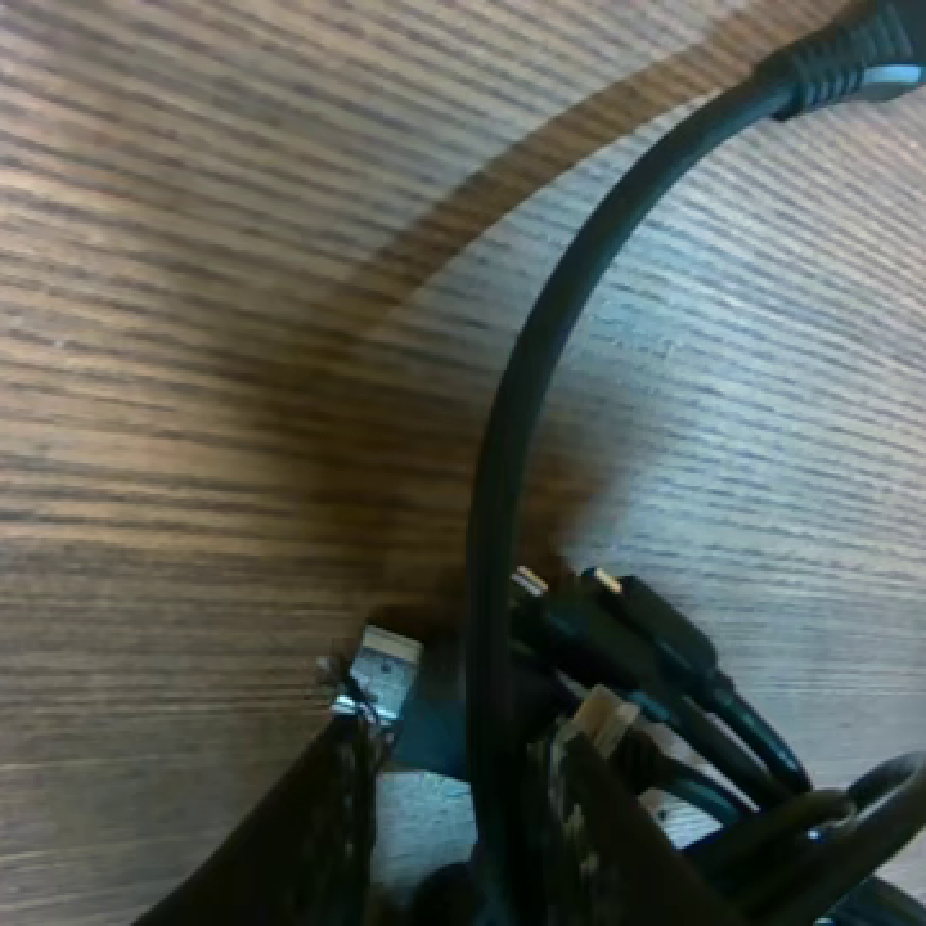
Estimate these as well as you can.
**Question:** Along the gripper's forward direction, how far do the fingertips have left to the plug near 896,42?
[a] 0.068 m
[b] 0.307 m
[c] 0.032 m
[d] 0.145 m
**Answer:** a

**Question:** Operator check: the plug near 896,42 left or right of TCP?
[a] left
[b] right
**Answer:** b

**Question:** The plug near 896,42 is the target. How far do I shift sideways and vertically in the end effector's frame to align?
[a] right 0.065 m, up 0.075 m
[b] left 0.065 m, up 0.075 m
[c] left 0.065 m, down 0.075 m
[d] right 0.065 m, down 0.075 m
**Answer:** a

